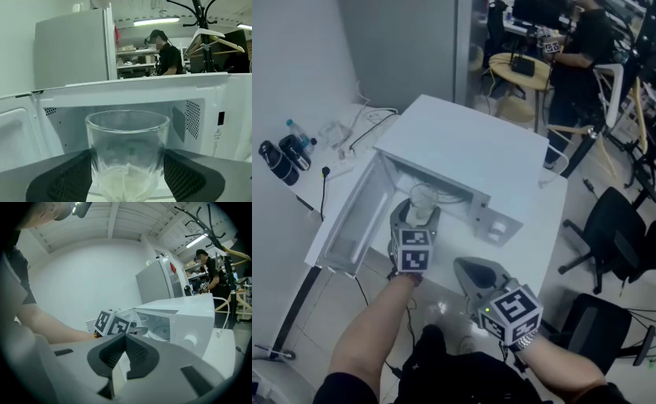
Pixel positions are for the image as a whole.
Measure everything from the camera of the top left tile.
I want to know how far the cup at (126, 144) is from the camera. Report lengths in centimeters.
6.4 centimeters
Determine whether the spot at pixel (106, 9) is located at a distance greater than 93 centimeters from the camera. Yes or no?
No
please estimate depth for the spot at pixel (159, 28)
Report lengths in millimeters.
3075 millimeters
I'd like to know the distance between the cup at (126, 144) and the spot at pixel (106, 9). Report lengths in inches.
29.9 inches
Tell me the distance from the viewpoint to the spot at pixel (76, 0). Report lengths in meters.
1.047 meters
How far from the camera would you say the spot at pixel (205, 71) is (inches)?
22.2 inches
